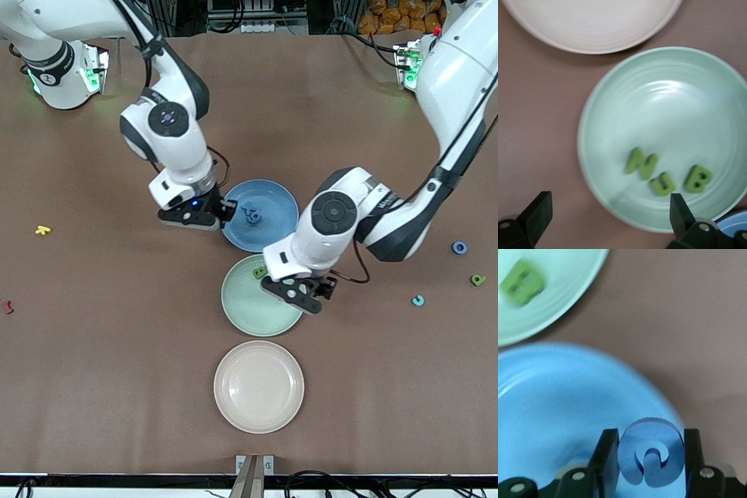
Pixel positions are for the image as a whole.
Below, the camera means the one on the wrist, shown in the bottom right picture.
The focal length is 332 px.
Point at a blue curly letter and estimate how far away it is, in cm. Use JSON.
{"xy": [651, 453], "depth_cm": 14.6}
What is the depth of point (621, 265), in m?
0.242
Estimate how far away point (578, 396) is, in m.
0.250
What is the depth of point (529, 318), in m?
0.246
